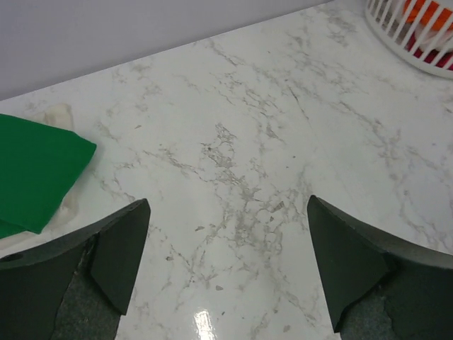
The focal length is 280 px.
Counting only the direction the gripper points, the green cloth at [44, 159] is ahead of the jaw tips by 8.6 inches.
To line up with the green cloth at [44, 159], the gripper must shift left.
